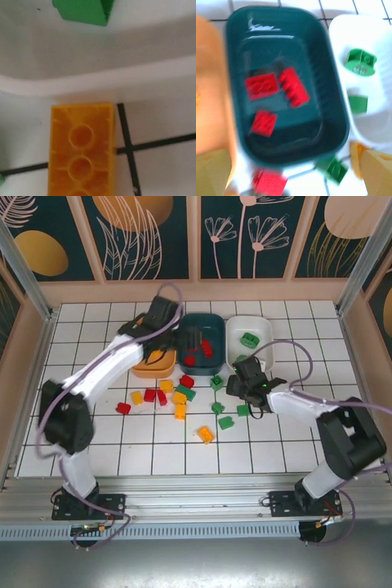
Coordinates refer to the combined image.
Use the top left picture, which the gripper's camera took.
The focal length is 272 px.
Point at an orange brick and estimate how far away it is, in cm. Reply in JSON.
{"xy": [80, 170], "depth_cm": 13.4}
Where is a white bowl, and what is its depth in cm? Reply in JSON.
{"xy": [11, 53], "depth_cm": 15.1}
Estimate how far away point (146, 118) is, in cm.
15.0
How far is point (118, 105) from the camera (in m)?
0.155
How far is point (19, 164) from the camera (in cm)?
16.1
